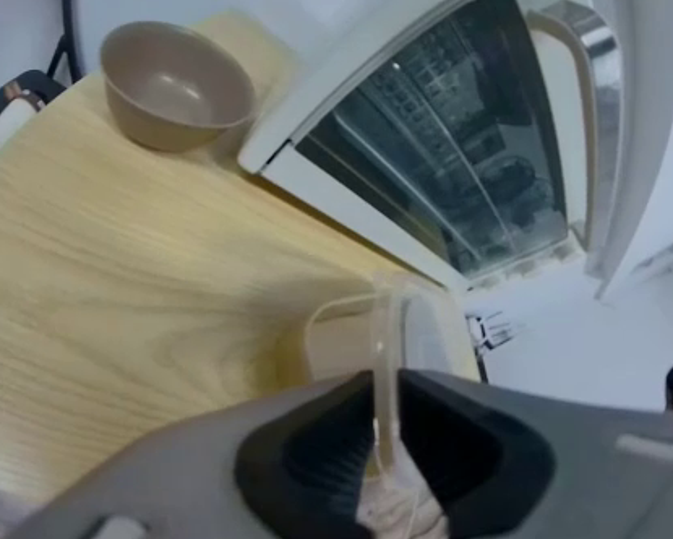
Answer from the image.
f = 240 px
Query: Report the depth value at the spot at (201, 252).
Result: Roughly 16.3 centimeters.
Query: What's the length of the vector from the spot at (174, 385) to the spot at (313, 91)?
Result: 19.9 centimeters or so.
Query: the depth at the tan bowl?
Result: Roughly 17.9 centimeters from the viewpoint.
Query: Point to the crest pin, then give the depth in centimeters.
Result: This photo doesn't show any crest pin.
